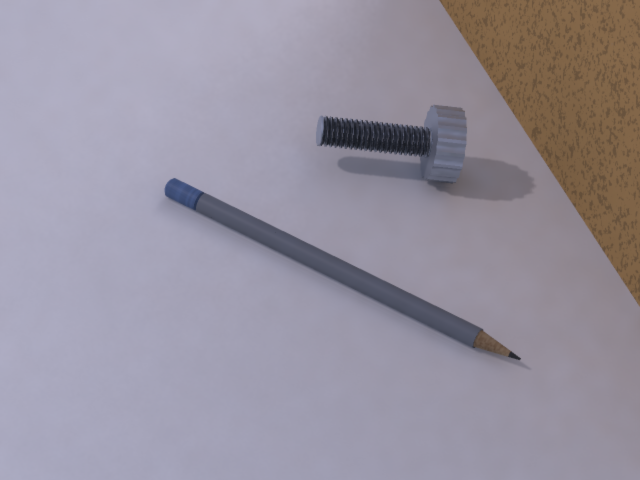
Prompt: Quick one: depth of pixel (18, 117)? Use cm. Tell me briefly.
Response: Roughly 79.0 centimeters.

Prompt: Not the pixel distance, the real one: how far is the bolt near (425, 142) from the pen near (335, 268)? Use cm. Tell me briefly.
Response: About 8.3 centimeters apart.

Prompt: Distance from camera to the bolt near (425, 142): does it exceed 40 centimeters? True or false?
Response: true

